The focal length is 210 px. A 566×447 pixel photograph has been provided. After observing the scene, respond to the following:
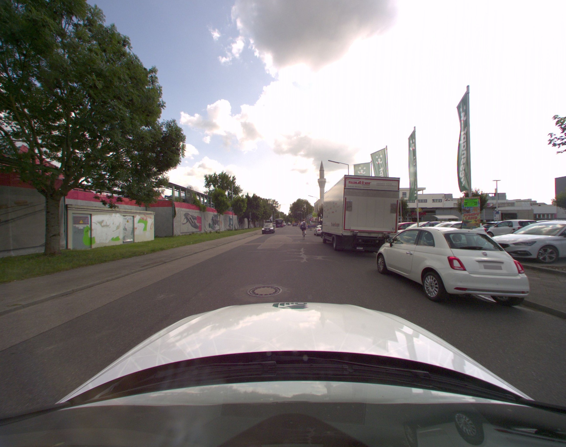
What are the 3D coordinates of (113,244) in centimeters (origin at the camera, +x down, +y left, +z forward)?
(163, 1288, 1573)

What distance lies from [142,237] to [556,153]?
25781 millimetres

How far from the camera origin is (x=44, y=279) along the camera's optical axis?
6.46 metres

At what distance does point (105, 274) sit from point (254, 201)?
47.0 m

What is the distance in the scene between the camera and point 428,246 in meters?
4.64

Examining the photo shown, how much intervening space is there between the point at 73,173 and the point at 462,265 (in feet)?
46.8

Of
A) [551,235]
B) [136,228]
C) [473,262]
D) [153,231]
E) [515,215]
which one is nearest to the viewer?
[473,262]

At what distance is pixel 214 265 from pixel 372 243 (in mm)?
7294

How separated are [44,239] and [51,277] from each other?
7.39 metres

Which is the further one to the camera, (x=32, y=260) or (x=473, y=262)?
(x=32, y=260)

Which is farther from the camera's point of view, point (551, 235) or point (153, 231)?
point (153, 231)

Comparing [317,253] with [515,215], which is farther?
[515,215]

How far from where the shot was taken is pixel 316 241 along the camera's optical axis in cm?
1773

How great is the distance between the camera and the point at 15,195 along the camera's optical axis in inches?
398

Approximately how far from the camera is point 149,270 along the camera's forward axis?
7930 mm

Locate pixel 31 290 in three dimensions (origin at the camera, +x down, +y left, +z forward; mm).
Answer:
(1732, 6591, 5457)

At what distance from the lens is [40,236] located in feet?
36.7

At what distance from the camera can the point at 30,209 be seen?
10749 millimetres

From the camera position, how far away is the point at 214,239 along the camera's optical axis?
21847 millimetres

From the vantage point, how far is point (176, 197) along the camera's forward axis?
990 inches

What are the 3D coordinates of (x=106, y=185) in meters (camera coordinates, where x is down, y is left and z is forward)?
(-1.59, 7.93, 9.28)

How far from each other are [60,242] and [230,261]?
26.2 ft

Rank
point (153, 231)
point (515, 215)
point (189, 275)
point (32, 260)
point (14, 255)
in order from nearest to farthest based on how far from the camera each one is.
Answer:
point (189, 275), point (32, 260), point (14, 255), point (153, 231), point (515, 215)
